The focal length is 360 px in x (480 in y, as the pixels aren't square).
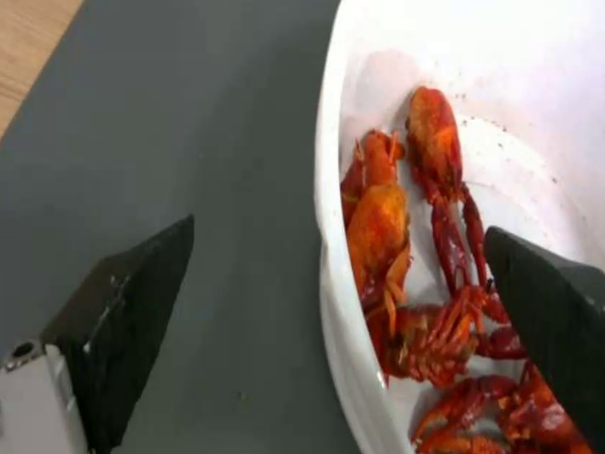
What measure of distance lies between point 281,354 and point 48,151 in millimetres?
143

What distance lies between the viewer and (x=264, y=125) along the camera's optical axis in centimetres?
21.1

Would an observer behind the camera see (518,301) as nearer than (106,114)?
Yes

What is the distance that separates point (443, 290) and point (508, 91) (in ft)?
0.317

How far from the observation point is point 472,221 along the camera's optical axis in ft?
0.610

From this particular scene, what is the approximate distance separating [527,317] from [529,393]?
8.1cm

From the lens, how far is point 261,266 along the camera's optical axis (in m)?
0.184

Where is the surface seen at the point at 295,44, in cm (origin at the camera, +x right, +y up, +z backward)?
(-0.4, 9.2, -23.6)

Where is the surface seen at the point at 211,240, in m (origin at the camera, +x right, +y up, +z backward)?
(-0.047, -0.005, -0.184)

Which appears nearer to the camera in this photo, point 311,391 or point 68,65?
point 311,391

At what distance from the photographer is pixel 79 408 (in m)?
0.076

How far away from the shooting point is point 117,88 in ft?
0.663

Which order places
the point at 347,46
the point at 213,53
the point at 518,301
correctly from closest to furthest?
the point at 518,301, the point at 347,46, the point at 213,53

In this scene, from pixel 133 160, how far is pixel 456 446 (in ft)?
0.631

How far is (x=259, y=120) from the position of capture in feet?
0.694

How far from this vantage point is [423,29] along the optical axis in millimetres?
177

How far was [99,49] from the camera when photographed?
0.208 metres
